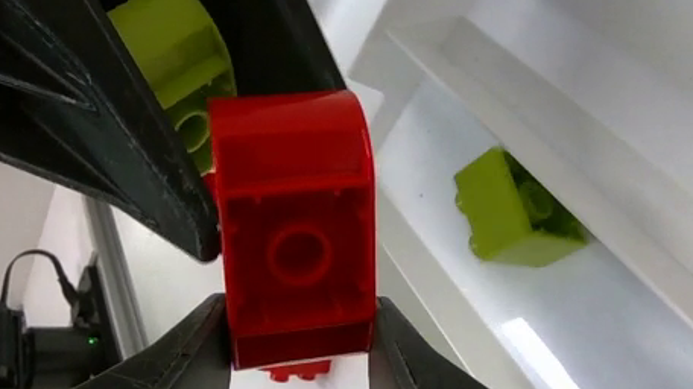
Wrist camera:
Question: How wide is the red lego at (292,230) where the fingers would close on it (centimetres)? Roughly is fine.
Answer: 3 cm

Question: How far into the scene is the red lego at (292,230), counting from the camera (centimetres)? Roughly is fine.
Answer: 12 cm

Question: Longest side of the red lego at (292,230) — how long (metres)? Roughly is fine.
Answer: 0.06 m

